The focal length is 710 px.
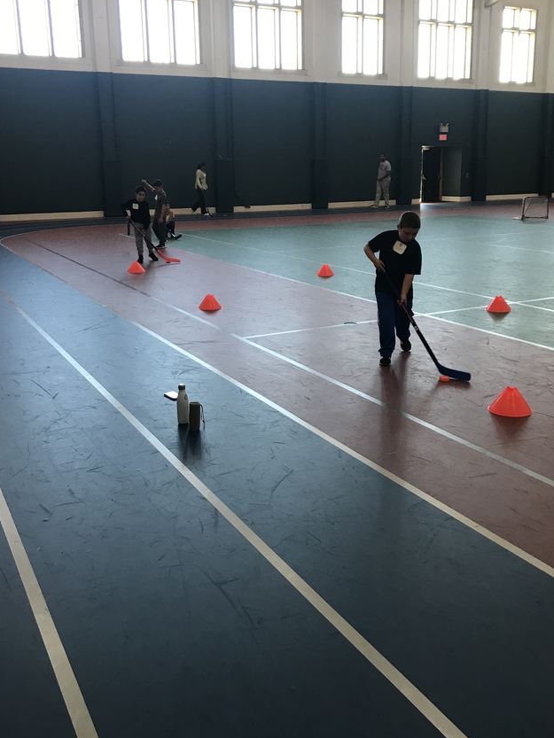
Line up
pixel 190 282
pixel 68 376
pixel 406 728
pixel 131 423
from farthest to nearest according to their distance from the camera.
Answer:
pixel 190 282 > pixel 68 376 > pixel 131 423 > pixel 406 728

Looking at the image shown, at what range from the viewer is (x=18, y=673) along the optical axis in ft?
10.1

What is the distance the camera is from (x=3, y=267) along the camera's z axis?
573 inches

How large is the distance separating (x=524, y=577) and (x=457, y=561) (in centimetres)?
34

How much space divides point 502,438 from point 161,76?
2373cm

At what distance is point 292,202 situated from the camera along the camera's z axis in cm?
2940

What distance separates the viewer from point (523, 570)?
148 inches

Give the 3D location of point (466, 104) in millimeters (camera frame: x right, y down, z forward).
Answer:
(8632, -12060, 31960)

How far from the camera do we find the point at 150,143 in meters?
26.1

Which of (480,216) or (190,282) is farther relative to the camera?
(480,216)

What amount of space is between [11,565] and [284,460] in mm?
2003

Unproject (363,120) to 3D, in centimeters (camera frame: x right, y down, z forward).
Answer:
(365, -1047, 2963)

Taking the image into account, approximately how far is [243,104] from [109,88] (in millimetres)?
5205

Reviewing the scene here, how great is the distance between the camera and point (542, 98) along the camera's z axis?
33.9 metres

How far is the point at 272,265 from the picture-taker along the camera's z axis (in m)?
14.6

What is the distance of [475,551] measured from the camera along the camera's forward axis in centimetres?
394

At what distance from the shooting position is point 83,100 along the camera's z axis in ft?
81.2

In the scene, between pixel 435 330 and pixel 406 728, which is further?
pixel 435 330

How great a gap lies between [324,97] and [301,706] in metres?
28.4

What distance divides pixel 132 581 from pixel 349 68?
28.9 m

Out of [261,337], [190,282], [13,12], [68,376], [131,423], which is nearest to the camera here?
[131,423]

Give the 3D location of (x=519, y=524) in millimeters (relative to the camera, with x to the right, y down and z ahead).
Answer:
(1433, 914, 4214)

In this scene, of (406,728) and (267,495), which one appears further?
(267,495)
